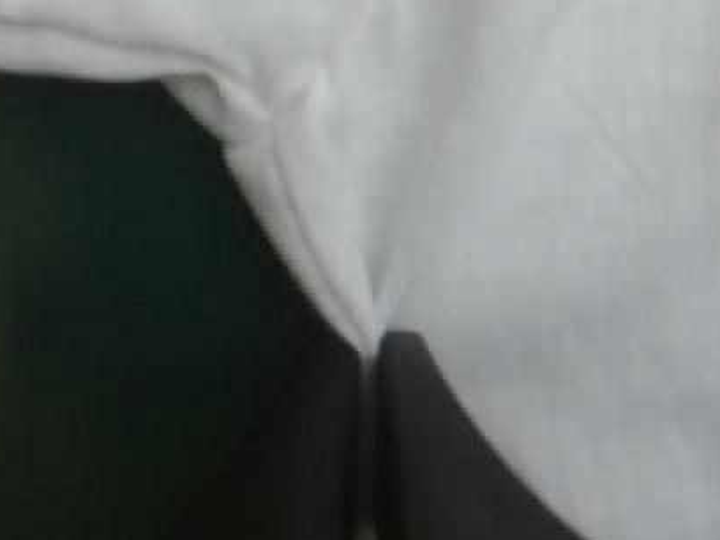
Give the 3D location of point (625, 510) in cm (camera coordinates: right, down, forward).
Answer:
(3.6, 3.3, 12.5)

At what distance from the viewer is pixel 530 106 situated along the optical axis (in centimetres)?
11.7

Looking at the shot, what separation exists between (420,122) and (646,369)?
4.6 centimetres

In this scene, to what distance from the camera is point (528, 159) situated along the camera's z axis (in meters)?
0.12

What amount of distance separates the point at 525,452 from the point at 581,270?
0.03 metres

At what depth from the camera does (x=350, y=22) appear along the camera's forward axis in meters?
0.11

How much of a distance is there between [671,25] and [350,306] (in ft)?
0.20

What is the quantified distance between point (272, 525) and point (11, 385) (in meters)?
0.06

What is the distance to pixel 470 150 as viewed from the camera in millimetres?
117

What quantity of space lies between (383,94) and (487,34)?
1.6 centimetres

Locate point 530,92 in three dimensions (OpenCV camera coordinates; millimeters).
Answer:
(23, -24, 117)

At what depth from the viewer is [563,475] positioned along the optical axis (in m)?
0.12

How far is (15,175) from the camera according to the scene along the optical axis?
0.360 ft

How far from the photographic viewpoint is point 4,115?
0.11 meters

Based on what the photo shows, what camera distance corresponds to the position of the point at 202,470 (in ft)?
0.40

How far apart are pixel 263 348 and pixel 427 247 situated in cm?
2.6

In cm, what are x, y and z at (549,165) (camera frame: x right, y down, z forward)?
(2.6, -1.4, 11.8)

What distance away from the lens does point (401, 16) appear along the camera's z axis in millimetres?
115
